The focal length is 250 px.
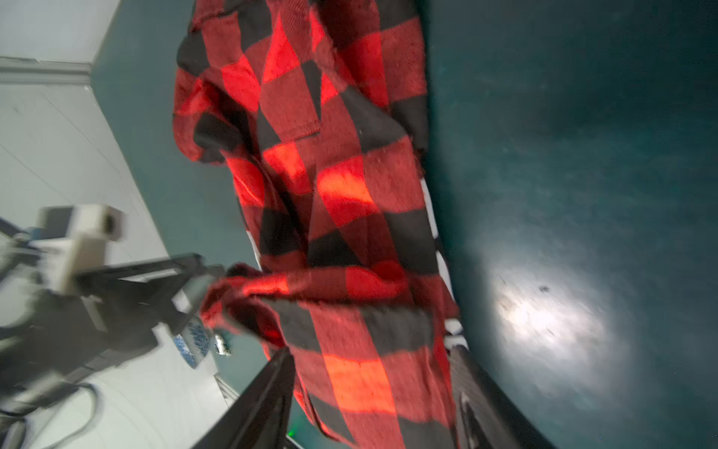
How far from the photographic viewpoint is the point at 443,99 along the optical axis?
143 mm

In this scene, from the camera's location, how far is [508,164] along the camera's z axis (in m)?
0.14

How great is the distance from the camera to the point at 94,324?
188 mm

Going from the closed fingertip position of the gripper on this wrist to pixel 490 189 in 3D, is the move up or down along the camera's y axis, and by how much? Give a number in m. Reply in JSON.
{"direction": "up", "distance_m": 0.065}

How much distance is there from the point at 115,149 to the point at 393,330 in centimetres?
71.0

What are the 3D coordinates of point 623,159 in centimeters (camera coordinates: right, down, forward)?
(11.3, -2.4, 11.0)

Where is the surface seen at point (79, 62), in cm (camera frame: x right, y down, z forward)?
(-52.7, -26.8, 46.4)

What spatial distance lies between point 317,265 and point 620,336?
0.18 meters

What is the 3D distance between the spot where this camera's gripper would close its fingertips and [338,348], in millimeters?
72

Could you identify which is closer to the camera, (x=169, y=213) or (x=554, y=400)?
(x=554, y=400)

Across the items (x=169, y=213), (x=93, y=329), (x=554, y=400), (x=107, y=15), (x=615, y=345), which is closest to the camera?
(x=615, y=345)

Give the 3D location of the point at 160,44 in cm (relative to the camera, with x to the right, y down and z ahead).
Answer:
(-24.6, -19.7, 30.4)

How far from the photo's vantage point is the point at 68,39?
0.41 meters

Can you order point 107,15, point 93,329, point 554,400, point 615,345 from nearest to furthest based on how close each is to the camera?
point 615,345
point 554,400
point 93,329
point 107,15

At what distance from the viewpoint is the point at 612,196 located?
0.12 m

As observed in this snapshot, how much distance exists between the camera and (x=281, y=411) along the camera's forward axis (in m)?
0.09

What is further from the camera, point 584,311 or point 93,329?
point 93,329

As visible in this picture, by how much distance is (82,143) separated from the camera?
50.9 cm

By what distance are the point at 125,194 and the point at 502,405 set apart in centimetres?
75.3

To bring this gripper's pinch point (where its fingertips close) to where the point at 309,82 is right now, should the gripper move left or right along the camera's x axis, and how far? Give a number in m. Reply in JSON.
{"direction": "left", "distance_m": 0.038}

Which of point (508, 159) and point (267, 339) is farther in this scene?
point (267, 339)

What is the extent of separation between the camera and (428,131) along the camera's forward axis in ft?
0.50

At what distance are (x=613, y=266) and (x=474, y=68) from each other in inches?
4.56

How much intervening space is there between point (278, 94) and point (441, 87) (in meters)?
0.12

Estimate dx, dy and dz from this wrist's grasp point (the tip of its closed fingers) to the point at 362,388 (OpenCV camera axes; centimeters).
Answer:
(0.0, 5.2, 6.8)

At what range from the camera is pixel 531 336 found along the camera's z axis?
0.16 m

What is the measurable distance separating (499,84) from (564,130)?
3.7cm
